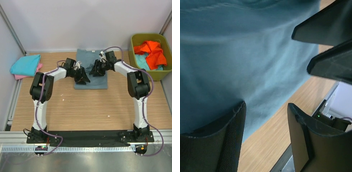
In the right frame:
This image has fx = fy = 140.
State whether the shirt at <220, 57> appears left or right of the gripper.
left
